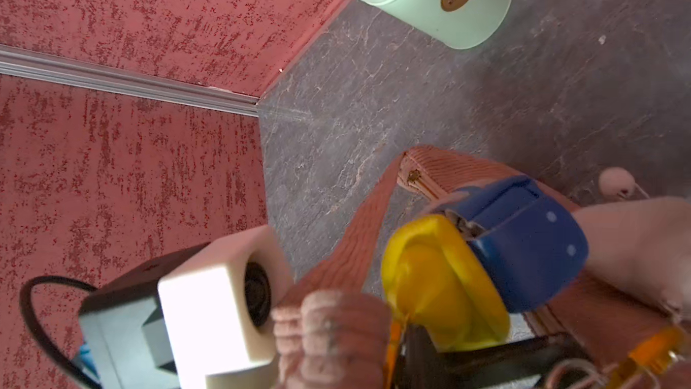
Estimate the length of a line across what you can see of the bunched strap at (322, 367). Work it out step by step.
Physical span ~ 2.4 cm
Opposite edges: (278, 364), (382, 372)
Span in the image = sqrt((382 - 278)**2 + (372 - 364)**2) = 104 px
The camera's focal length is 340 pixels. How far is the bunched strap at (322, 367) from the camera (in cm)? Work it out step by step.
Depth = focal length * physical span / span in the image = 340 * 2.4 / 104 = 7.8 cm
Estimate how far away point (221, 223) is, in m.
0.721
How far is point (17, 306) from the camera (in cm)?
49.1
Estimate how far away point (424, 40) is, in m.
0.455
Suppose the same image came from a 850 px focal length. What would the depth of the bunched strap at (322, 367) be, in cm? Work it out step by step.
Depth = focal length * physical span / span in the image = 850 * 2.4 / 104 = 19.6 cm
